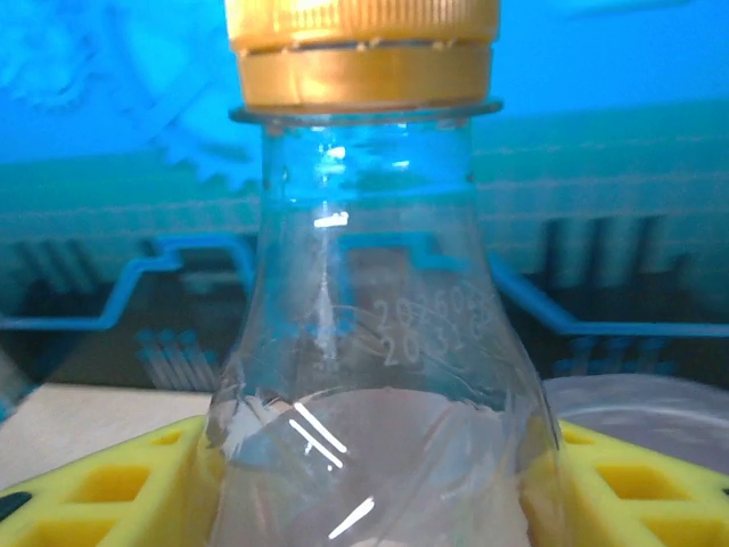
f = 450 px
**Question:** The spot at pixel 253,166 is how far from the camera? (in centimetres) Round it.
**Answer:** Roughly 47 cm.

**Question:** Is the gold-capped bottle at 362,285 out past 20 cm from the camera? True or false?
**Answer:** False.

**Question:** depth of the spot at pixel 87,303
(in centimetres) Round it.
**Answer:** Roughly 65 cm.

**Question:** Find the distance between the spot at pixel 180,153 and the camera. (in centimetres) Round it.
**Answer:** Roughly 47 cm.

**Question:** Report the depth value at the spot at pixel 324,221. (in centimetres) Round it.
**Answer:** Roughly 8 cm.

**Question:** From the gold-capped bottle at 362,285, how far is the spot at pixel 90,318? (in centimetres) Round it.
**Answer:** Roughly 72 cm.

